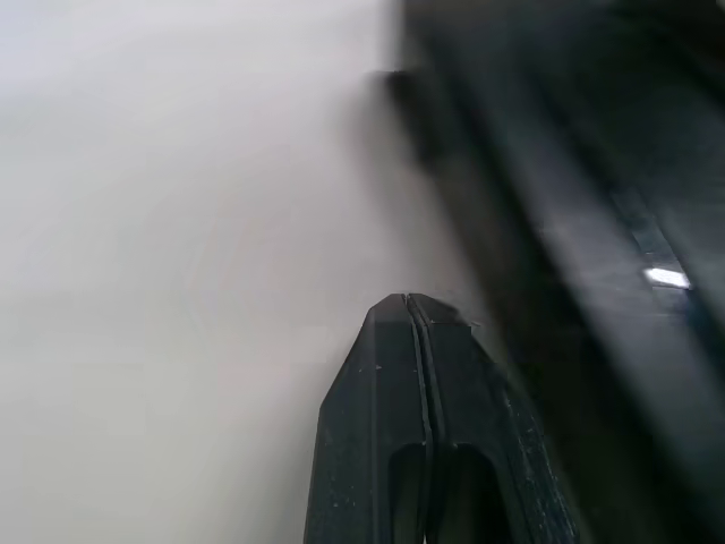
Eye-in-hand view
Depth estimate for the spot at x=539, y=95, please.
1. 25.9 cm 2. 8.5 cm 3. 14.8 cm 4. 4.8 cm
2
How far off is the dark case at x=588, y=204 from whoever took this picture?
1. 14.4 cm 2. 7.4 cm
2
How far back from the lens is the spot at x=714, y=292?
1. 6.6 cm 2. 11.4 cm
1
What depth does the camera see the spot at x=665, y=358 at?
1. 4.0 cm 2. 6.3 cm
2
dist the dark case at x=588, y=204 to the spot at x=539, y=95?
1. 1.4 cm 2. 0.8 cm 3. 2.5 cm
3
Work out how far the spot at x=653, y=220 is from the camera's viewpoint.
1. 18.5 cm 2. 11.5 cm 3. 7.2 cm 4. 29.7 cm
3
